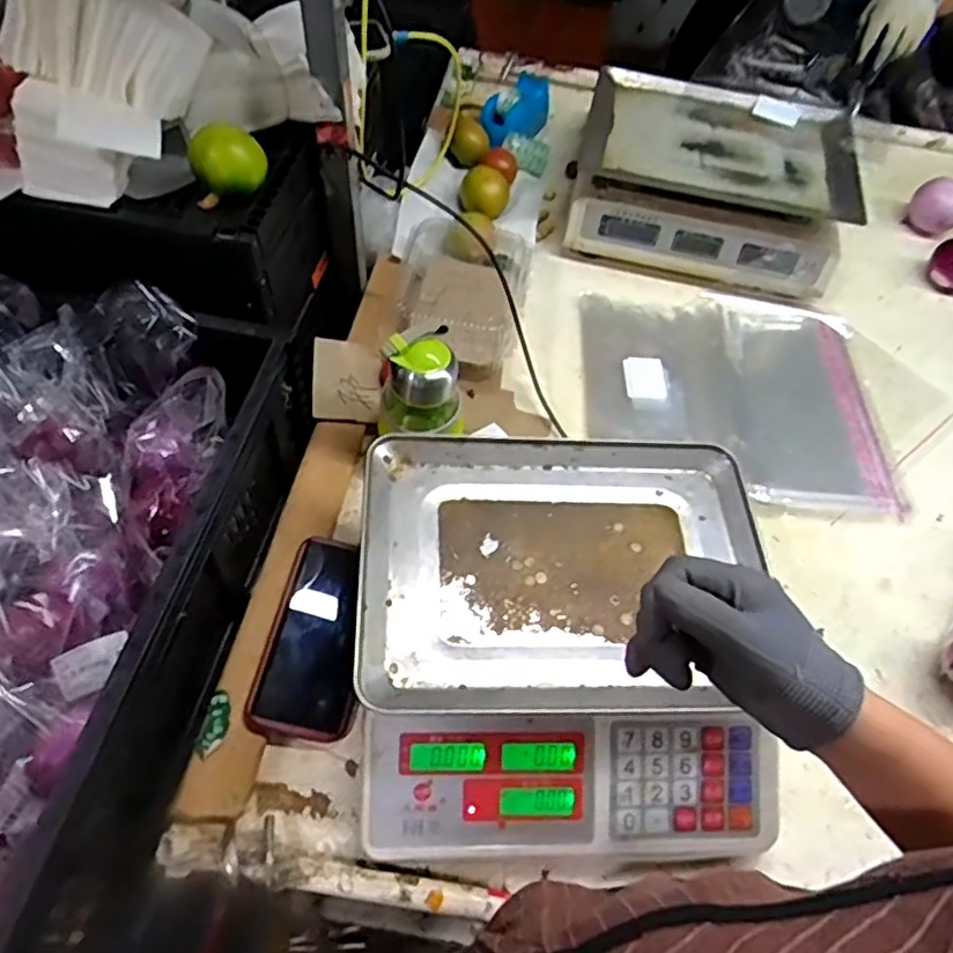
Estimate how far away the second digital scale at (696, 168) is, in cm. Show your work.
Endpoints: (577, 159), (867, 214)
Actual span ≈ 40.4 cm
Span in the image = √((867 − 577)² + (214 − 159)²) = 295 px
Focal length ≈ 710 px
Distance = focal length × actual span ÷ span in the image = 710 × 40.4 ÷ 295 = 97.2 cm
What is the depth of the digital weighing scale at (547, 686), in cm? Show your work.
Endpoints: (563, 440), (563, 856)
Actual span ≈ 33.7 cm
Span in the image = 856 − 440 = 416 px
Distance = focal length × actual span ÷ span in the image = 710 × 33.7 ÷ 416 = 57.5 cm
